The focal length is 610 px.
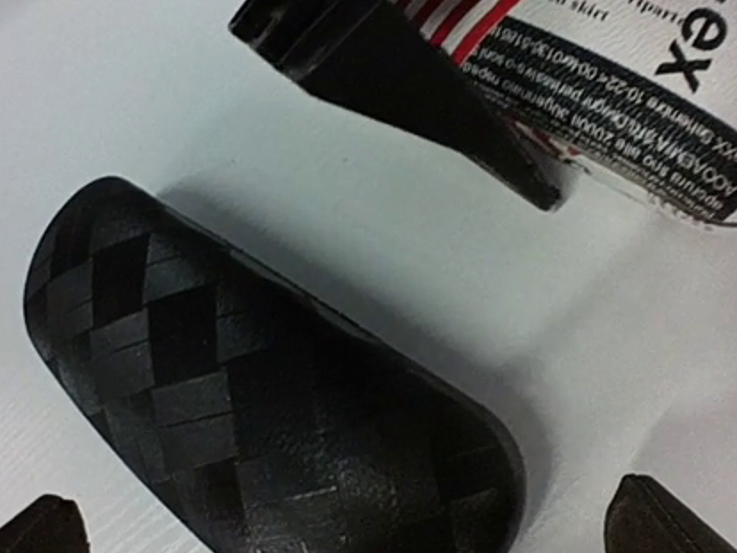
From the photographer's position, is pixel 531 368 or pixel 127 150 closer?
pixel 531 368

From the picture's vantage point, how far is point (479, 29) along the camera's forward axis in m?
0.135

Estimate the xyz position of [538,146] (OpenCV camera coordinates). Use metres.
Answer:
(0.045, -0.034, 0.155)

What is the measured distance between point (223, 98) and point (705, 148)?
6.28 inches

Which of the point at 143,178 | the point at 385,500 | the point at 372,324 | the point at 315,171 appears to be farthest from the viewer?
the point at 143,178

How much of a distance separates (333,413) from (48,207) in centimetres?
17.4

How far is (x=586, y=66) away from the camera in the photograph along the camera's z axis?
0.403ft

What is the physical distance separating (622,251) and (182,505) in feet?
0.394

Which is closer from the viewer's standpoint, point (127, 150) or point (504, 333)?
point (504, 333)

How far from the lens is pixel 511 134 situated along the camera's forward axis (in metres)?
0.125

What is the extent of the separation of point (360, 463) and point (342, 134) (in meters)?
0.107

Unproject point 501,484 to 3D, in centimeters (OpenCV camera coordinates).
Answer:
(2.6, 4.1, 11.3)

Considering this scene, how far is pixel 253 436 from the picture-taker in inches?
4.75

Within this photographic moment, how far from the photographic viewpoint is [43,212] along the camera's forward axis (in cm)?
22.7

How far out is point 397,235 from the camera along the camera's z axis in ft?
0.549

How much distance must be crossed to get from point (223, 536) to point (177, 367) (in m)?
0.039

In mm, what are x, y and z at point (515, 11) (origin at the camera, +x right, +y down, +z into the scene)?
(35, -61, 131)

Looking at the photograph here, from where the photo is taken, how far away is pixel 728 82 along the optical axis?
10.9 cm

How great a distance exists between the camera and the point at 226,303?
5.33 inches

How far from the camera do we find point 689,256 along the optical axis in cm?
13.7

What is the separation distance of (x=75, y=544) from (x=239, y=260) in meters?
0.077

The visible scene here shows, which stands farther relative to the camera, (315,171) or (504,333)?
(315,171)

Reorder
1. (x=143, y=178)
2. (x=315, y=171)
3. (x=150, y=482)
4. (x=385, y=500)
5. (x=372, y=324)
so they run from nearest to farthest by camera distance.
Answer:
1. (x=385, y=500)
2. (x=150, y=482)
3. (x=372, y=324)
4. (x=315, y=171)
5. (x=143, y=178)
